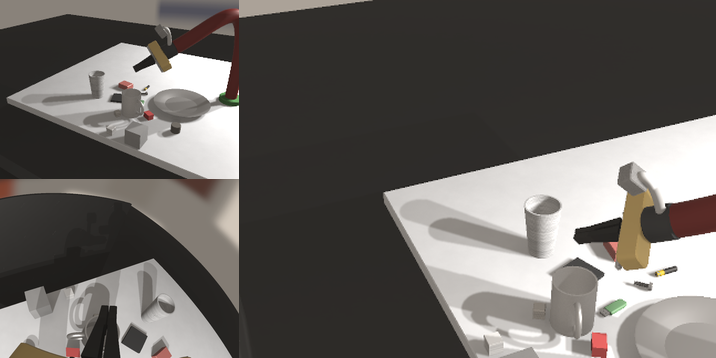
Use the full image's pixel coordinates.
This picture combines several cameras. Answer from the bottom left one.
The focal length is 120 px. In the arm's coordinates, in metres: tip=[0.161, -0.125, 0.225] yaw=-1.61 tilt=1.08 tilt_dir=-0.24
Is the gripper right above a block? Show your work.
Block: pixel (73, 352)
Spot straight below the gripper: (87, 336)
Offset right in the picture ≈ -0.032 m
Offset up in the picture ≈ -0.052 m
Picture right, in the arm's axes = (cos(yaw), sin(yaw)) = (cos(-1.61), sin(-1.61)) = (-0.039, -0.999)
Picture up, in the arm's axes = (-sin(yaw), cos(yaw)) = (0.999, -0.039)
Move = offset right × picture right + offset up × picture up = -0.032 × (-0.039, -0.999) + (-0.052) × (0.999, -0.039) = (-0.051, 0.034) m
Goal = tip + move = (0.161, -0.125) + (-0.051, 0.034) = (0.110, -0.091) m
Distance to move = √((-0.051)² + 0.034²) = 0.061 m
Lined up (within 0.02 m)? 0.061 ≥ 0.02, so no
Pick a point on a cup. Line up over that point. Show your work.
Cup: pixel (156, 310)
Spot straight below the gripper: (87, 336)
Offset right in the picture ≈ 0.163 m
Offset up in the picture ≈ 0.071 m
Picture right, in the arm's axes = (cos(yaw), sin(yaw)) = (cos(-1.61), sin(-1.61)) = (-0.039, -0.999)
Picture up, in the arm's axes = (-sin(yaw), cos(yaw)) = (0.999, -0.039)
Move = offset right × picture right + offset up × picture up = 0.163 × (-0.039, -0.999) + 0.071 × (0.999, -0.039) = (0.065, -0.166) m
Goal = tip + move = (0.161, -0.125) + (0.065, -0.166) = (0.226, -0.291) m
Distance to move = √(0.065² + (-0.166)²) = 0.178 m
Lined up to begin with (within 0.02 m)? 0.178 ≥ 0.02, so no
